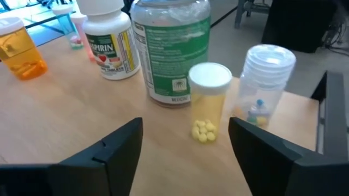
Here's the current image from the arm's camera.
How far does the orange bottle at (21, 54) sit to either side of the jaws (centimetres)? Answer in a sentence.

In the left-right direction, the orange bottle at (21, 54) is displaced from the claw by 19.3 centimetres left.

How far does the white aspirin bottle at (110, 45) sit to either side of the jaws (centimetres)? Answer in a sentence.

In the left-right direction, the white aspirin bottle at (110, 45) is displaced from the claw by 7.6 centimetres left.

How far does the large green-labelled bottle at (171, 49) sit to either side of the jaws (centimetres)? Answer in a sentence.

In the left-right direction, the large green-labelled bottle at (171, 49) is displaced from the claw by 1.1 centimetres left.

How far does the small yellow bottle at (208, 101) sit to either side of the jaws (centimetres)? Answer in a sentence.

In the left-right direction, the small yellow bottle at (208, 101) is displaced from the claw by 1.3 centimetres right.

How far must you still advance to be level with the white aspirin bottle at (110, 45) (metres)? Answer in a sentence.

Counting only the direction the gripper points, the white aspirin bottle at (110, 45) is ahead of the jaw tips by 0.094 metres.

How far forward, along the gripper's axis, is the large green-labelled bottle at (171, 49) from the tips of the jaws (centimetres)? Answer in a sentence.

The gripper's remaining advance to be level with the large green-labelled bottle at (171, 49) is 3.7 centimetres.

